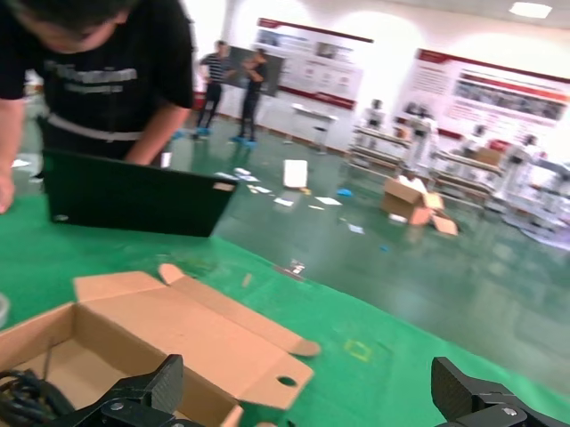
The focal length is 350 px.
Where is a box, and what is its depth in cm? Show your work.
Position in the image: (129, 320)
Opposite edges: (24, 322), (298, 360)
Apparent size = √((298 − 24)² + (360 − 322)²) = 277 px
Physical size ≈ 33.5 cm
Depth = focal length × physical size ÷ apparent size = 350 × 33.5 ÷ 277 = 42.3 cm
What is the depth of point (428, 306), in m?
2.426
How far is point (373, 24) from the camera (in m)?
4.960
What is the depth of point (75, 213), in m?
0.677
